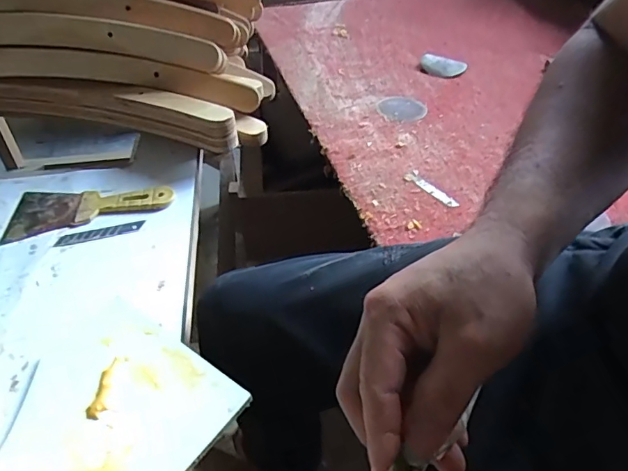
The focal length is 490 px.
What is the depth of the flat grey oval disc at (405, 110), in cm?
93.8
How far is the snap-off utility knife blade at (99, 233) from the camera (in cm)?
58.2
